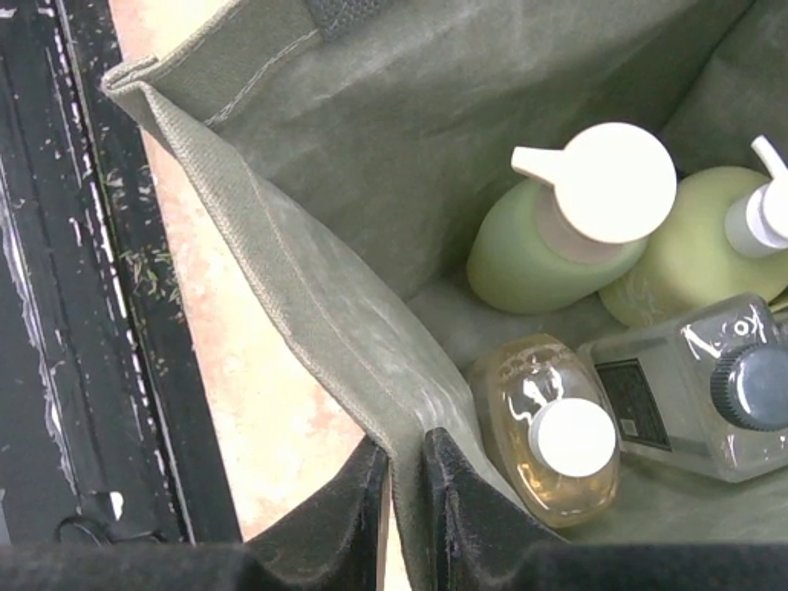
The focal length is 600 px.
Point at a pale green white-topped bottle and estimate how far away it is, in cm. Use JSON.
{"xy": [569, 228], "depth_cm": 24.2}
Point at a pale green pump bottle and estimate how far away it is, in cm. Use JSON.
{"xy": [732, 236], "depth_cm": 27.8}
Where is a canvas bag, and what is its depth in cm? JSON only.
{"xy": [345, 133], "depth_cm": 19.8}
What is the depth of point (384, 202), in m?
0.26
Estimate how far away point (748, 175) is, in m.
0.29
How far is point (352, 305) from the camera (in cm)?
17.5
